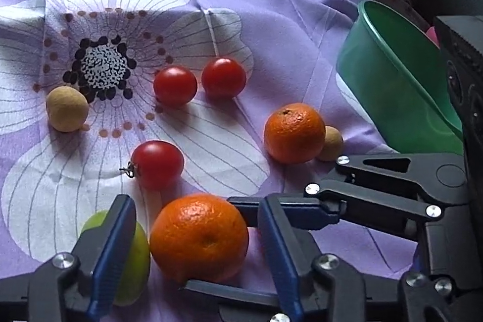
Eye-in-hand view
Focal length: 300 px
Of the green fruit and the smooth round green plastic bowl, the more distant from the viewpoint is the smooth round green plastic bowl.
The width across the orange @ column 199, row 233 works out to 1.8 in.
